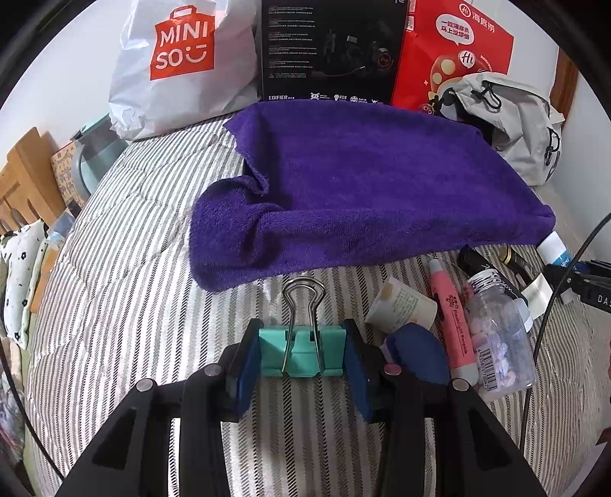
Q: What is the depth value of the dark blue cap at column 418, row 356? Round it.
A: Around 3 inches.
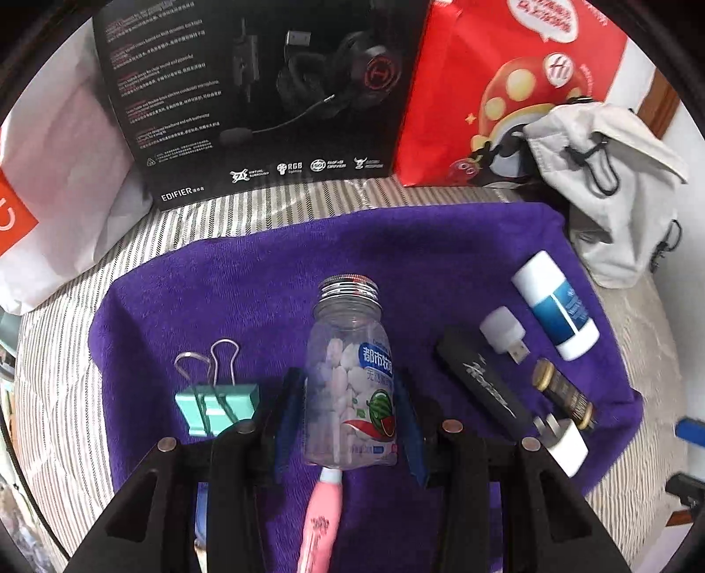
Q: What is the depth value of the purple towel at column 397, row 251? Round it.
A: Around 6 inches.
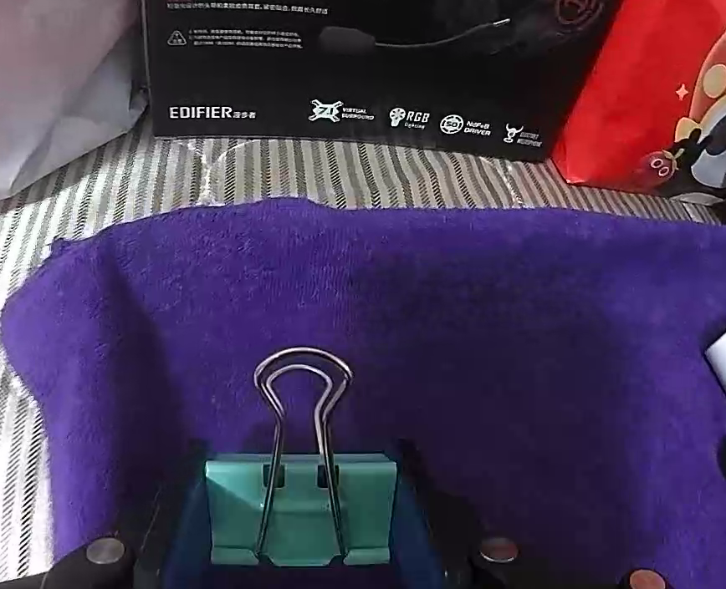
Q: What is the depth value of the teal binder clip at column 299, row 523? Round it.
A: Around 4 inches.
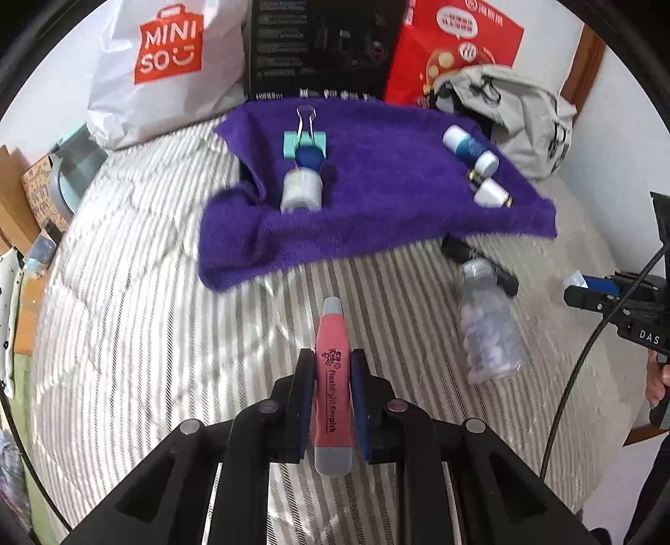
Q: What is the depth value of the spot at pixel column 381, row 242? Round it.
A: Around 7 inches.
